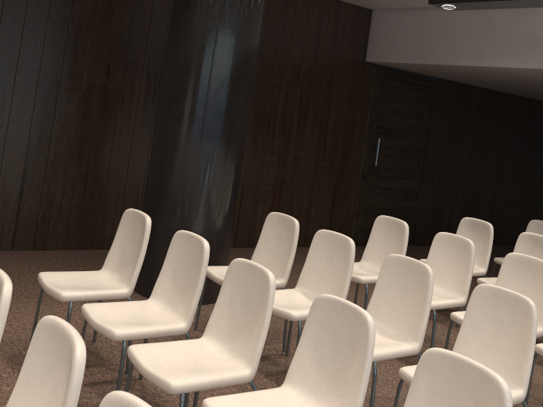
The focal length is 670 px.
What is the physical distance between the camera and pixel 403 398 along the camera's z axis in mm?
4469

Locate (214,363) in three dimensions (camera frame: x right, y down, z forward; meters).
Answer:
(-0.26, 0.72, 3.27)

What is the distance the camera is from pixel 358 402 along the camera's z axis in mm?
2776

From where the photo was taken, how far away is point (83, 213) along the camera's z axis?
6758 millimetres

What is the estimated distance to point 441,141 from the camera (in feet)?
33.0

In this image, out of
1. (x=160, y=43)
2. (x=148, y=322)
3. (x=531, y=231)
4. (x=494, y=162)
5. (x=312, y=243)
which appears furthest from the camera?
(x=494, y=162)

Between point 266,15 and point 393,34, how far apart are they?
180cm

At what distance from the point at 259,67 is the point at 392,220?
282 cm

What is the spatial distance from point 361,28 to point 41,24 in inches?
168

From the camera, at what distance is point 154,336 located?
3.55 meters

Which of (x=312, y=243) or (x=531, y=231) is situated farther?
(x=531, y=231)

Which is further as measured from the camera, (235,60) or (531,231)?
(531,231)

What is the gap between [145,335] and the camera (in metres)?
3.51

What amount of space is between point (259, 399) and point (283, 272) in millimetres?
2009

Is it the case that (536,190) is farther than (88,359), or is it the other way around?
(536,190)

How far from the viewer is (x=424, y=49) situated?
317 inches

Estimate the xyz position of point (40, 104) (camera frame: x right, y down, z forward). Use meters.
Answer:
(-2.18, -0.92, 6.24)

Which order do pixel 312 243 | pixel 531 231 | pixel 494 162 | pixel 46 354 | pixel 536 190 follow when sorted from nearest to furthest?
pixel 46 354, pixel 312 243, pixel 531 231, pixel 494 162, pixel 536 190

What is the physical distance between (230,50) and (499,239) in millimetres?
7519

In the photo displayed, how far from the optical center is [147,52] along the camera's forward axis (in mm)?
6802

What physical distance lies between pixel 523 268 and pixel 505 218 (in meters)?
6.87

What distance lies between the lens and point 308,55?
8164 millimetres

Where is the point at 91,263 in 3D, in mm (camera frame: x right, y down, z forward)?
(-1670, 541, 6412)
